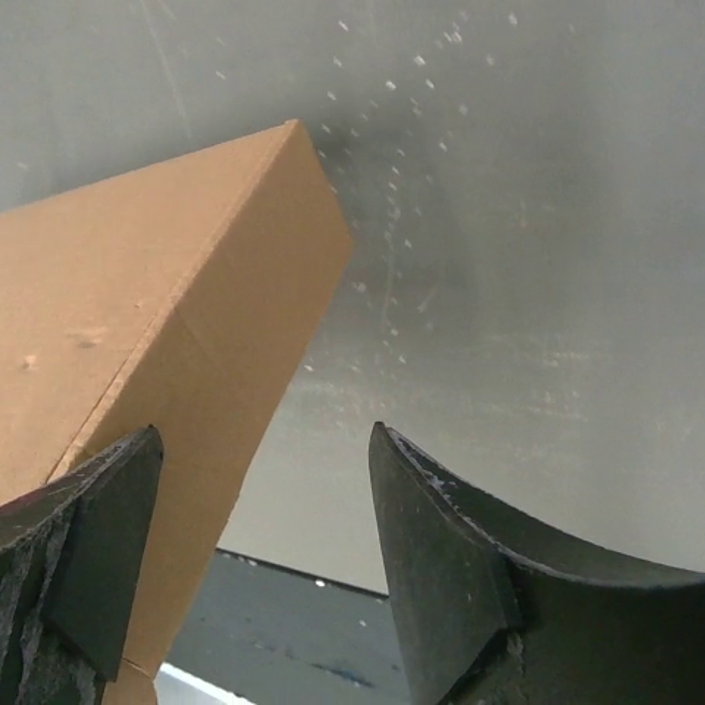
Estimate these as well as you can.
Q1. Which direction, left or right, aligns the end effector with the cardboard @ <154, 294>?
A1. left

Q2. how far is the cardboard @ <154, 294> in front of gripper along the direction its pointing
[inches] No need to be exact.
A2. ~2 inches

